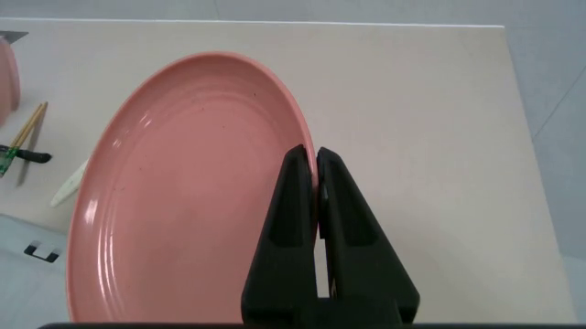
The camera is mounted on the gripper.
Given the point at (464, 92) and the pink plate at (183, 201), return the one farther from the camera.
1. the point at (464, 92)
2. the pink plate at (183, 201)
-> 1.
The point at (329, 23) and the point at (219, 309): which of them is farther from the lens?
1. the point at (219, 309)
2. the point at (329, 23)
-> 2.
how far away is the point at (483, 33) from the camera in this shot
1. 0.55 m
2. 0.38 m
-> 1.
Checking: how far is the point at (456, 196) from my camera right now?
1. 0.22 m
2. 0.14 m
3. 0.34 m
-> 3.
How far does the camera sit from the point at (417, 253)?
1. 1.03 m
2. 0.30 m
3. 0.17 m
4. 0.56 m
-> 2.
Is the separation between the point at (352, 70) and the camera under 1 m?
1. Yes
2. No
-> 1.
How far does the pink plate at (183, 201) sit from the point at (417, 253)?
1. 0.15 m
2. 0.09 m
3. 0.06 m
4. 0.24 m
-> 4.
